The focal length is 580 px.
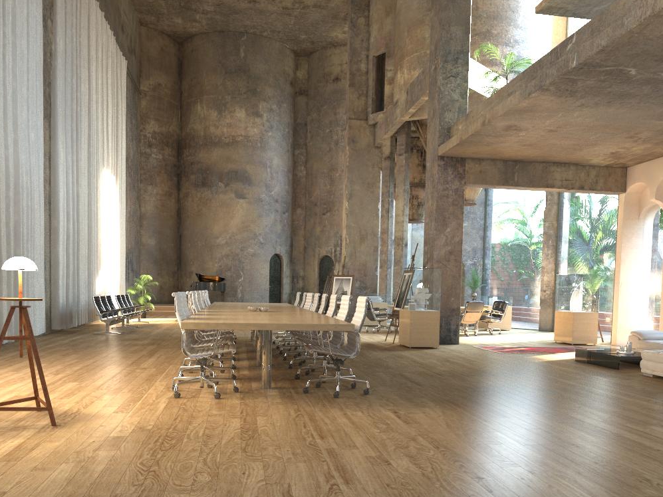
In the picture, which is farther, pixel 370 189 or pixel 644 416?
pixel 370 189

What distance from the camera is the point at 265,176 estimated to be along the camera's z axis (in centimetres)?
2542

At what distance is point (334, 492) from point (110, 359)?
20.5ft

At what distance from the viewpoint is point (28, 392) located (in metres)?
5.67

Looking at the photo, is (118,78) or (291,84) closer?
(118,78)

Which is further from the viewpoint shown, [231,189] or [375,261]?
[231,189]

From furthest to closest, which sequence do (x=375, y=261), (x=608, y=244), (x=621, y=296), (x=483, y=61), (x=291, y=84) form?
(x=608, y=244)
(x=291, y=84)
(x=375, y=261)
(x=483, y=61)
(x=621, y=296)

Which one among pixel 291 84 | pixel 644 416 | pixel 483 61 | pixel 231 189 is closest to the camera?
pixel 644 416

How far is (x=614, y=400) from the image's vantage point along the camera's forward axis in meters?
5.91

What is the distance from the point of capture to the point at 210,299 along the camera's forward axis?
80.9 ft

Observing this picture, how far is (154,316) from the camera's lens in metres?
20.6

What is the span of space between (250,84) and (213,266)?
7.71m

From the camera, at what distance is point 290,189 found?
1055 inches

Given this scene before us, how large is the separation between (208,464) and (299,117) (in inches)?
991

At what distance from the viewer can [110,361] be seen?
26.6 ft

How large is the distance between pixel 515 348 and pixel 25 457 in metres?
9.62

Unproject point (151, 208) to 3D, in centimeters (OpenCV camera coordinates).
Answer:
(-749, -161, 2478)

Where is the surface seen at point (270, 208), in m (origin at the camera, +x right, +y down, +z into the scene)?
(-2.59, -1.69, 25.52)

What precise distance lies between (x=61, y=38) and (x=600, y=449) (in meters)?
13.6

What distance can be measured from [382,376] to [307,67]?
22.7 metres

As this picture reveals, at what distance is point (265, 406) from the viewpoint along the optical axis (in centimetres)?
519

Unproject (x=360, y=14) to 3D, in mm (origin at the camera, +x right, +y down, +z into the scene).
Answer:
(902, -7278, 19561)

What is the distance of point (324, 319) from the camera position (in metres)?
6.17
